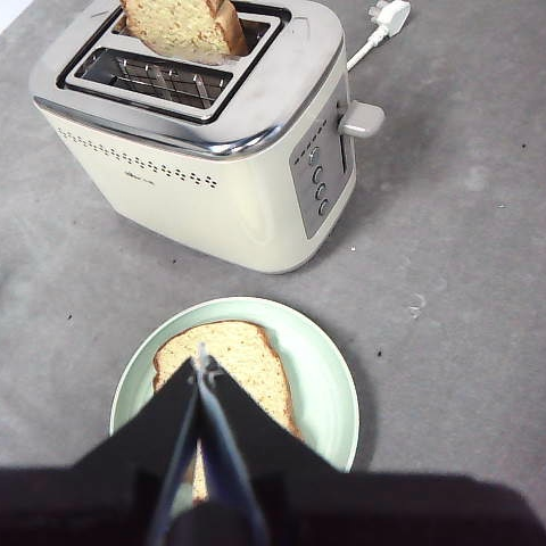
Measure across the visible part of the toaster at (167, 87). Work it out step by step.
Physical size: about 28.5 cm
Endpoints: (56, 39), (355, 169)
Size in pixels = sqrt((355 - 56)^2 + (169 - 39)^2) = 326 px
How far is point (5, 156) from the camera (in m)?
0.694
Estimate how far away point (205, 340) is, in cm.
44.8
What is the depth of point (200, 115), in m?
0.348
